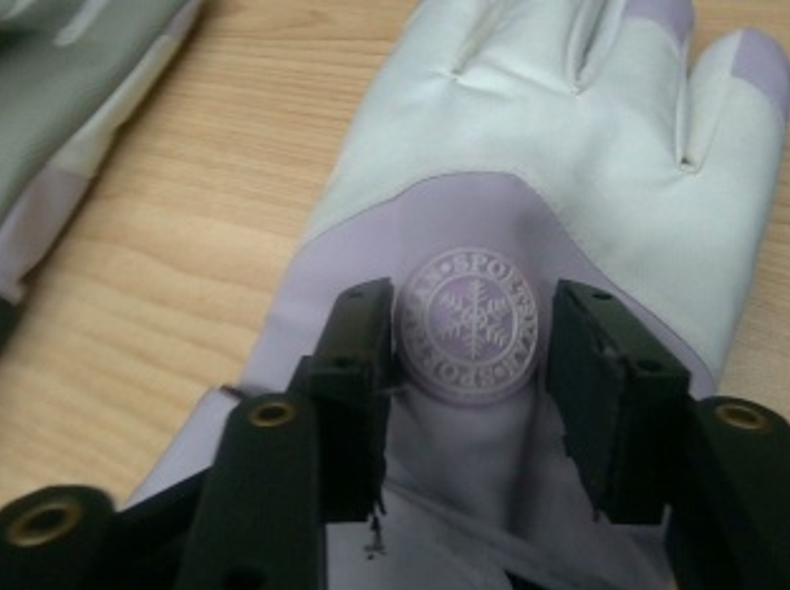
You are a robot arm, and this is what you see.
Is the right half of the image free of the white glove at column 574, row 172? no
Suppose the planner flips the frame vertically. Which side, left or right, holds the white glove? right
